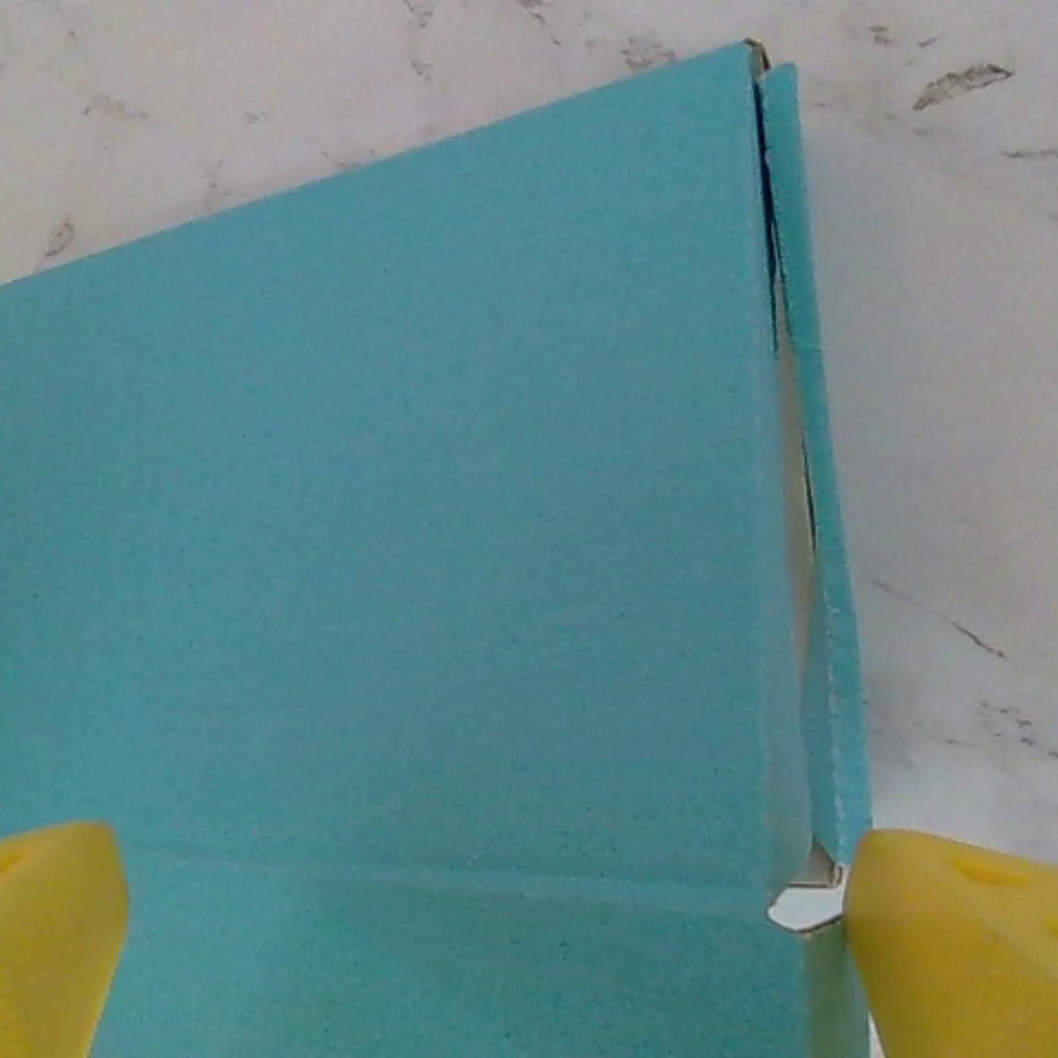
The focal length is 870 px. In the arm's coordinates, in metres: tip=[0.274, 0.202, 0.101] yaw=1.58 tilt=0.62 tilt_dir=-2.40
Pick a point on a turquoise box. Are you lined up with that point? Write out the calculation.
Turquoise box: pixel (360, 538)
Spot straight below the gripper: (527, 839)
Gap right in the image ≈ -0.034 m
Gap up in the image ≈ 0.036 m
Image right, in the arm's axes = (cos(yaw), sin(yaw)) = (cos(1.58), sin(1.58)) = (-0.009, 1.000)
Image up, in the arm's axes = (-sin(yaw), cos(yaw)) = (-1.000, -0.009)
Move = gap right × image right + gap up × image up = -0.034 × (-0.009, 1.000) + 0.036 × (-1.000, -0.009) = (-0.036, -0.034) m
New position = tip + move = (0.274, 0.202) + (-0.036, -0.034) = (0.238, 0.168) m
Distance to move = √((-0.036)² + (-0.034)²) = 0.050 m
Lined up (within 0.02 m)? 0.050 ≥ 0.02, so no
